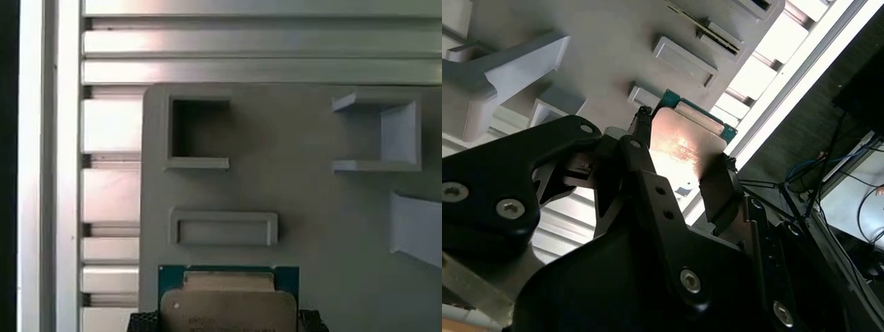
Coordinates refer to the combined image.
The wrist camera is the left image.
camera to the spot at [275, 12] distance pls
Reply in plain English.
In this image, the depth of the spot at [275, 12] is roughly 0.285 m.

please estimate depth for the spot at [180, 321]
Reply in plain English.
The scene depth at the spot at [180, 321] is 0.155 m.

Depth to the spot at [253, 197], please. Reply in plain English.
Relative to the camera, the spot at [253, 197] sits at a depth of 0.280 m.

